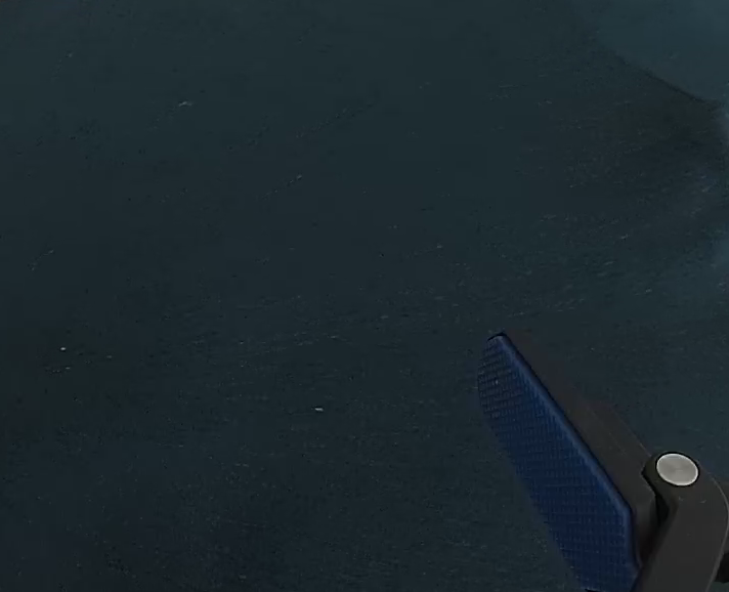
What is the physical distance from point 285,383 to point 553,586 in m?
0.135

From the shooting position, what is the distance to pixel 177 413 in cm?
25.7

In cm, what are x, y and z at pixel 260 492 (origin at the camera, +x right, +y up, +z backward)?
(-3.6, -7.5, -23.4)

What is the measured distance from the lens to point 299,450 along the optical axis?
0.244m

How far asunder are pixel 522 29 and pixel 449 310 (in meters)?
0.191

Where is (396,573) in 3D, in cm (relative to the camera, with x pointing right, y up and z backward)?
(1.5, -10.0, -21.7)

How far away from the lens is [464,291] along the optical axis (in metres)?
0.276

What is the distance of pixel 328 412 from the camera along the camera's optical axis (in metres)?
0.251

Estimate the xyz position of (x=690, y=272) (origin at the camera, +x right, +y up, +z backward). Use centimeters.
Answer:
(15.2, 0.4, -27.1)

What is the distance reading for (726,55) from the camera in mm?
341

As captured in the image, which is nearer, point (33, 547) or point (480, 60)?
point (33, 547)

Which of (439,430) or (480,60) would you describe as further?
(480,60)

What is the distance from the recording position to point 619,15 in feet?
1.174

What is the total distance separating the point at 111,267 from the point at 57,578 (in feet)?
0.498

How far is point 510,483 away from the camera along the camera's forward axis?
0.236 metres

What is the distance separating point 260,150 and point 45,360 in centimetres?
15.3

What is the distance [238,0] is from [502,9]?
0.567 ft

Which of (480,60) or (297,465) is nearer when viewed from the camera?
(297,465)

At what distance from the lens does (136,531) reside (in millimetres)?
225

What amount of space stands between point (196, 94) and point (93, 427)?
0.197 metres

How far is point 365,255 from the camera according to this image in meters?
0.291
